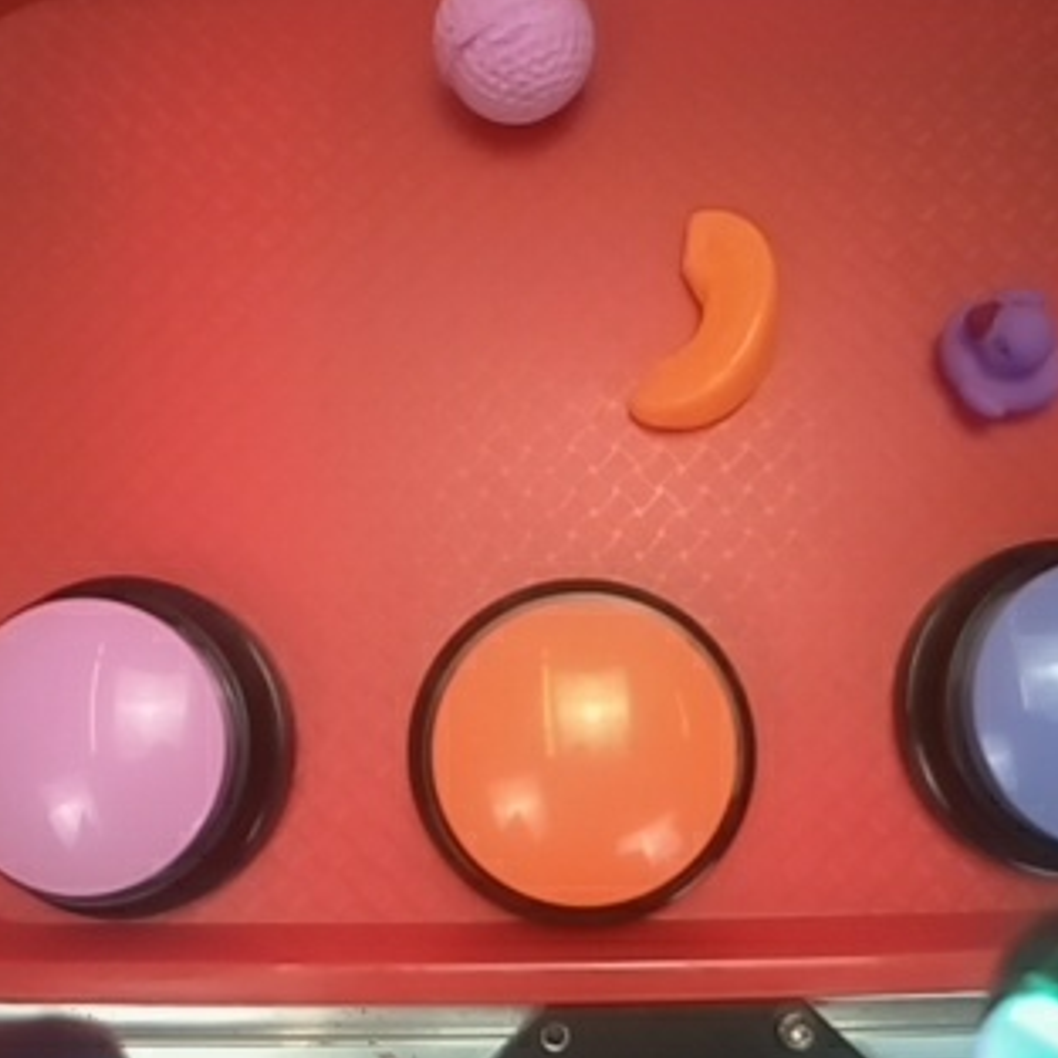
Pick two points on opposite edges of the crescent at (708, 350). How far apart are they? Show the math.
Actual size ≈ 5.9 cm
Endpoints: (683, 429), (750, 224)
Size in the image = √((750 − 683)² + (429 − 224)²) = 216 px
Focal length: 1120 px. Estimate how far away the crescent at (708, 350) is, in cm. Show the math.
Distance from the camera = focal length × actual size / size in the image = 1120 × 5.9 / 216 = 30.6 cm
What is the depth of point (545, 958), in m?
0.28
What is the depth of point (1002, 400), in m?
0.29
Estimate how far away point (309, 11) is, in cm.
30.8
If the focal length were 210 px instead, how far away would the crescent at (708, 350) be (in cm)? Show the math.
Distance from the camera = focal length × actual size / size in the image = 210 × 5.9 / 216 = 5.7 cm
